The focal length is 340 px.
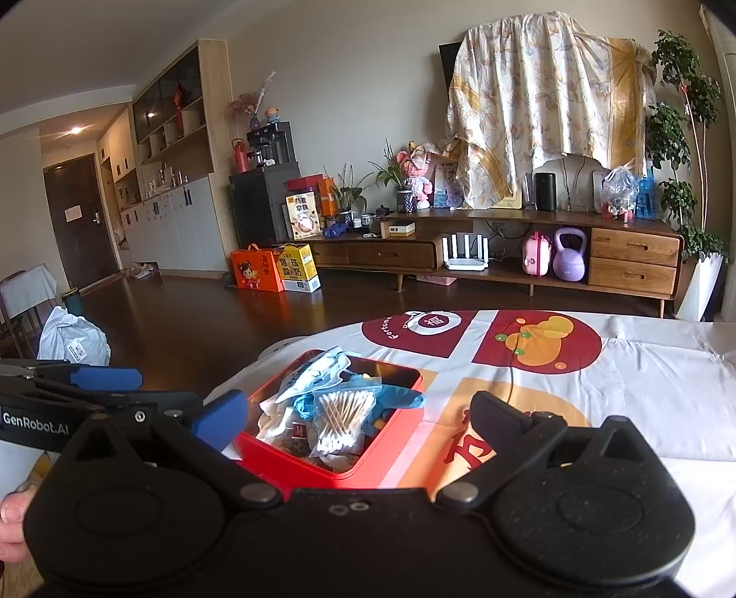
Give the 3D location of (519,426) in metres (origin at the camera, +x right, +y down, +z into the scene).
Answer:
(0.046, 0.032, 0.088)

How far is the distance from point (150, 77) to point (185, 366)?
3439 mm

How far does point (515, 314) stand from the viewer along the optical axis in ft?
2.057

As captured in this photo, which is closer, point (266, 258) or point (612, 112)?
point (612, 112)

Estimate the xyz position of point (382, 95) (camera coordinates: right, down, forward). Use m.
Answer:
(0.141, -1.398, 1.874)

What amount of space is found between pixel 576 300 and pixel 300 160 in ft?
6.995

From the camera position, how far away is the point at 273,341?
1.805 m

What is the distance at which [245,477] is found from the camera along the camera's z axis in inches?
2.36

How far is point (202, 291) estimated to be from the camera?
278.9 cm

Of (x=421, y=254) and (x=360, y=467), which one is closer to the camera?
(x=360, y=467)

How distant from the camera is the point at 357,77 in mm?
1891

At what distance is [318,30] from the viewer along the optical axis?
1.838m

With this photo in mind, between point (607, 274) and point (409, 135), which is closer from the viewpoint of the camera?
point (607, 274)

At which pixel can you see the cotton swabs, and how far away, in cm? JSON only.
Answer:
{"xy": [342, 414], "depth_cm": 35.0}

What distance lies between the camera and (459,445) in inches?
14.04

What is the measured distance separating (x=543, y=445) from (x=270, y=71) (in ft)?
9.826

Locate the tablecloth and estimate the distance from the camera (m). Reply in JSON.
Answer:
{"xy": [644, 391], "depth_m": 0.356}

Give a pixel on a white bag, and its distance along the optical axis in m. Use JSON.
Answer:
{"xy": [74, 341], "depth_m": 0.646}

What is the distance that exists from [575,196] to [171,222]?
3608 mm

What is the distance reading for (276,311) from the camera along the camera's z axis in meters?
2.129
